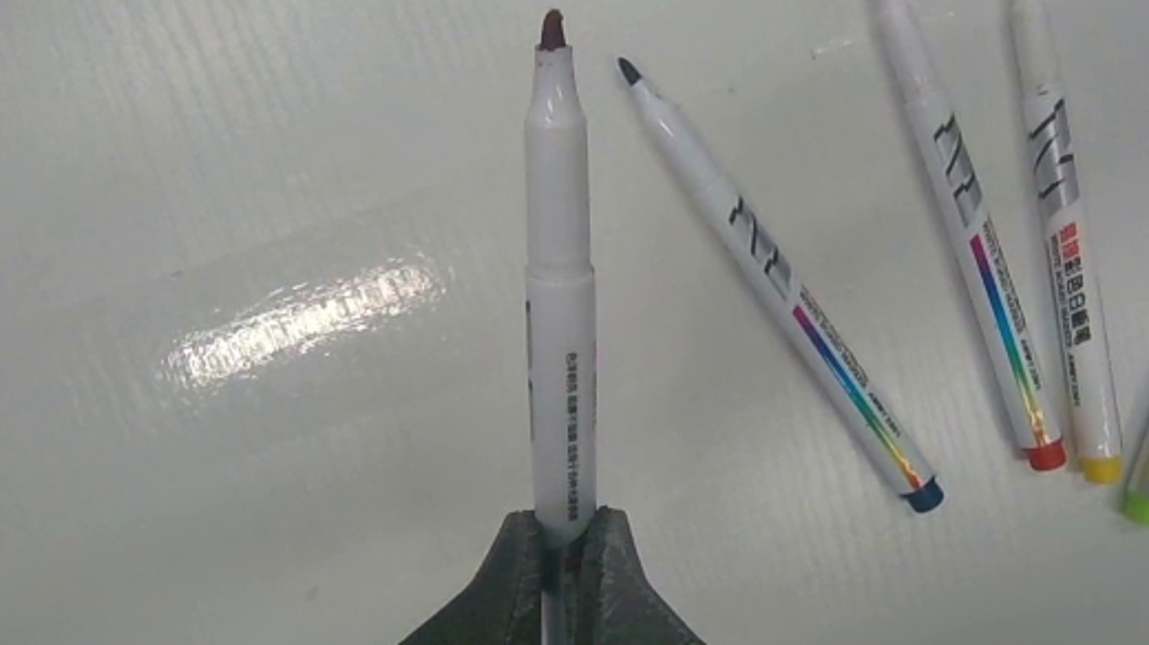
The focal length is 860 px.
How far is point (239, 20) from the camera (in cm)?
19.9
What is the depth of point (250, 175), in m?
0.204
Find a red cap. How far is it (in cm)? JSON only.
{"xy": [1046, 456], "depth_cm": 21.8}
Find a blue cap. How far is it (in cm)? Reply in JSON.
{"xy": [929, 498], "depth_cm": 21.8}
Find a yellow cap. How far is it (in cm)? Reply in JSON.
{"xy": [1101, 471], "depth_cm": 21.9}
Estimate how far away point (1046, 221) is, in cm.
21.2
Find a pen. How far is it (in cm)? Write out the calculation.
Pixel: (792, 305)
Endpoints: (623, 60), (930, 509)
Size in the image = sqrt((930 - 623)^2 + (509 - 60)^2) = 544 px
Physical size ≈ 13.4 cm
Depth = focal length * physical size / size in the image = 860 * 13.4 / 544 = 21.2 cm
